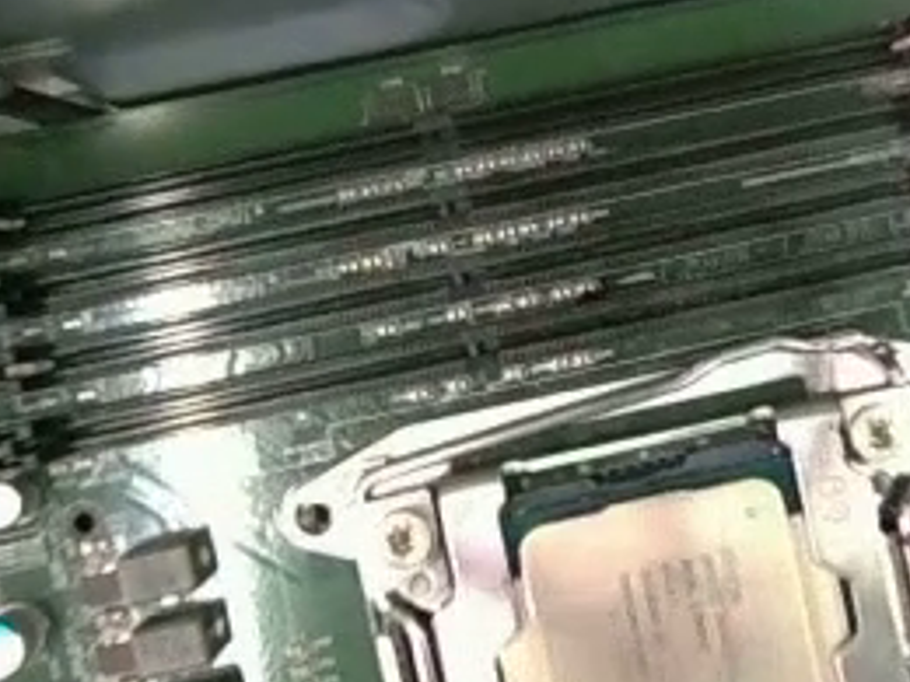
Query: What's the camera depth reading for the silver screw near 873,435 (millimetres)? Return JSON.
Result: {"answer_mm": 201}
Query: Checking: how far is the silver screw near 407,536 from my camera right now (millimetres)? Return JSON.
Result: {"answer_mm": 195}
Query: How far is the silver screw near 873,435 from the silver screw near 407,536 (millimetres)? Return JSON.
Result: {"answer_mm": 68}
